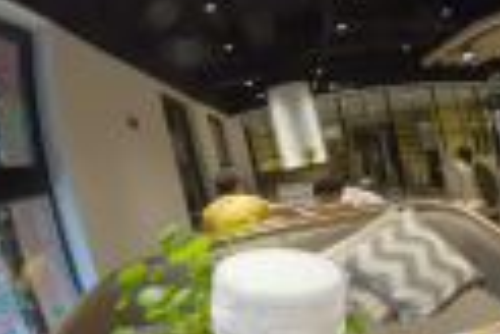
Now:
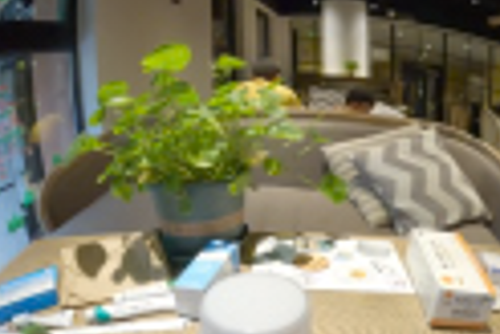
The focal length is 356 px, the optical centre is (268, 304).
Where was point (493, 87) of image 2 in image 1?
[444, 130]
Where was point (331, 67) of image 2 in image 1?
[290, 159]
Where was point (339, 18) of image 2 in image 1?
[286, 106]
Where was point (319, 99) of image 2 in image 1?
[288, 197]
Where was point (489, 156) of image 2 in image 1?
[465, 217]
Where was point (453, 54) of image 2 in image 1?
[397, 109]
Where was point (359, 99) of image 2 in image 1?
[328, 190]
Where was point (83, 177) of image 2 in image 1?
[91, 327]
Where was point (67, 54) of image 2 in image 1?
[44, 199]
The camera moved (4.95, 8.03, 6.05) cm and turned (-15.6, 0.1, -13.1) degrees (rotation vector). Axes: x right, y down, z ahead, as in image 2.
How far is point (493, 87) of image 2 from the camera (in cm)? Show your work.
Match in image 1: (444, 130)
Lens distortion: too large to triangulate
Depth by eye ≈ 422.4 cm
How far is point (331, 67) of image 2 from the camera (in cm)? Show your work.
Match in image 1: (290, 159)
Lens distortion: too large to triangulate
Depth by eye ≈ 406.9 cm
